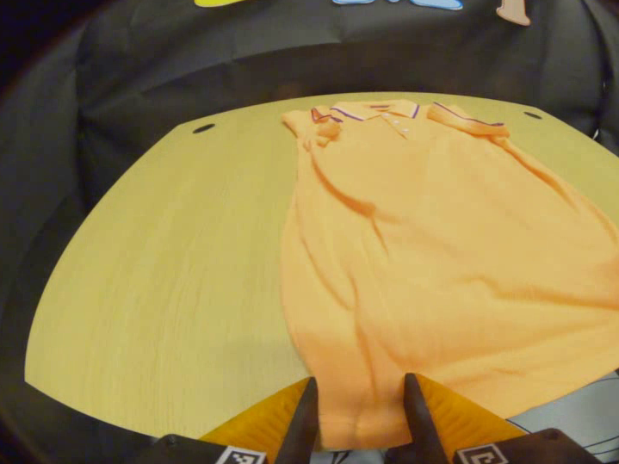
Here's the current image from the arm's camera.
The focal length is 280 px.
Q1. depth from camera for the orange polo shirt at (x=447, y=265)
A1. 7.6 in

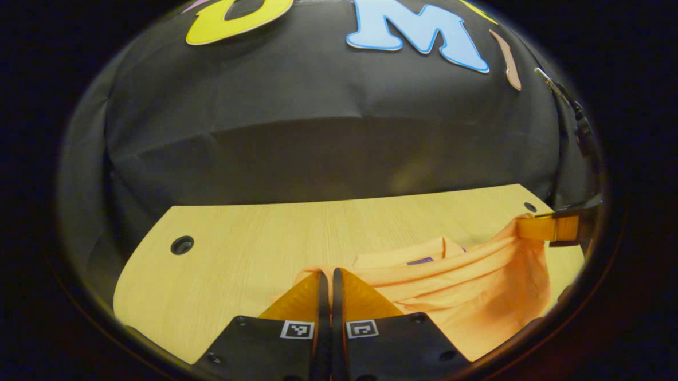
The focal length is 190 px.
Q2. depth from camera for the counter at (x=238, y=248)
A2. 9.8 in

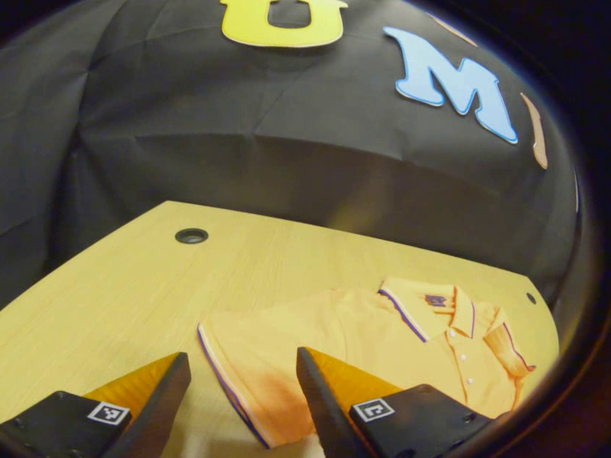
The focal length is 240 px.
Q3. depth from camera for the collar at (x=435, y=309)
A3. 11.9 in

